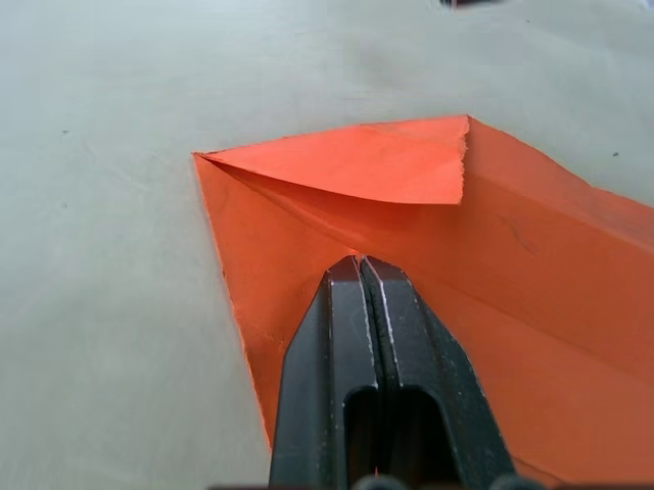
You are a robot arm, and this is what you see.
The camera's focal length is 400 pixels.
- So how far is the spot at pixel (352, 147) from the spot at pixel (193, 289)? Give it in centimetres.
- 6.4 centimetres.
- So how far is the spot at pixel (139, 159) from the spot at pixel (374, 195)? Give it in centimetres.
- 7.0 centimetres.
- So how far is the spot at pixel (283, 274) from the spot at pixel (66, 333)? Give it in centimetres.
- 5.1 centimetres.
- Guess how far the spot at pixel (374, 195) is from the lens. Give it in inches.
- 4.4 inches.
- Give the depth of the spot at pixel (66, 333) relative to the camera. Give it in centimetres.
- 9.2 centimetres.
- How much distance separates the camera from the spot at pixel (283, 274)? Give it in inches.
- 3.8 inches.
